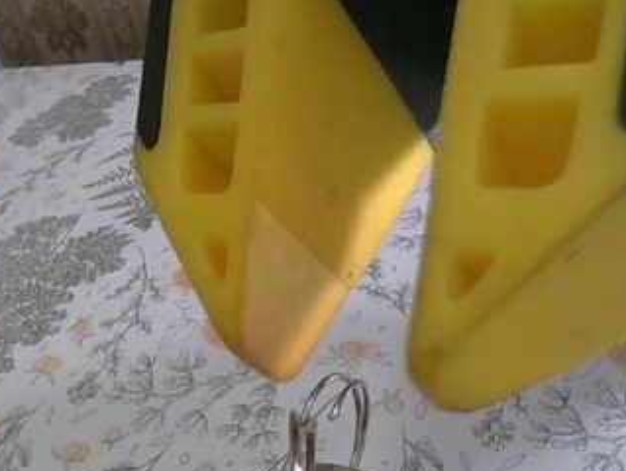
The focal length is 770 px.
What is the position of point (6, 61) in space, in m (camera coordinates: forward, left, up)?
(0.847, 0.339, 0.192)

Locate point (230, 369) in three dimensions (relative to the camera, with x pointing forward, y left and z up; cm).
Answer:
(37.7, 4.1, -6.7)

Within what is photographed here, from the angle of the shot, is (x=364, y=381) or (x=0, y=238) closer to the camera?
(x=364, y=381)

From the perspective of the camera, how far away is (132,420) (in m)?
0.36

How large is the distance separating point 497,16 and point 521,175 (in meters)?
0.02

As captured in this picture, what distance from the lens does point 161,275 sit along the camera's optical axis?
1.475 feet

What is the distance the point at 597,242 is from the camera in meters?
0.08

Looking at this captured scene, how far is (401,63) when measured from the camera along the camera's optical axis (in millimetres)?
138

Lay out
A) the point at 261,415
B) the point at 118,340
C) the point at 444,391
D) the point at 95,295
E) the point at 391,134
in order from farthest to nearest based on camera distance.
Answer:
the point at 95,295
the point at 118,340
the point at 261,415
the point at 391,134
the point at 444,391

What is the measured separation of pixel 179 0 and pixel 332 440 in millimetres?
249

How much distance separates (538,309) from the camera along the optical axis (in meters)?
0.08

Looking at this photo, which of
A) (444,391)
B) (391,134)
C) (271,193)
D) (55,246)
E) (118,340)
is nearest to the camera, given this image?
(444,391)

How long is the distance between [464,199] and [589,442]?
263 mm

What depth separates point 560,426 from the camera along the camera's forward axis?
0.32 meters

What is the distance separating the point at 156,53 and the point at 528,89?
0.201 feet

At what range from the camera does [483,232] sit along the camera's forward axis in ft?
0.27

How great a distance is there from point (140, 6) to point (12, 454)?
0.53 meters

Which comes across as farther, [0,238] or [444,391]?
[0,238]

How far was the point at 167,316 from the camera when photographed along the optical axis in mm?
418

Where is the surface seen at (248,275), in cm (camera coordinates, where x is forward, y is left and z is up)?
(10.1, 0.9, -0.5)

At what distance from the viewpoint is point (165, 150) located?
11.4cm

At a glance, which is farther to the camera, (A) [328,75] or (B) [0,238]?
(B) [0,238]

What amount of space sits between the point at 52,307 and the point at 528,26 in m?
0.40
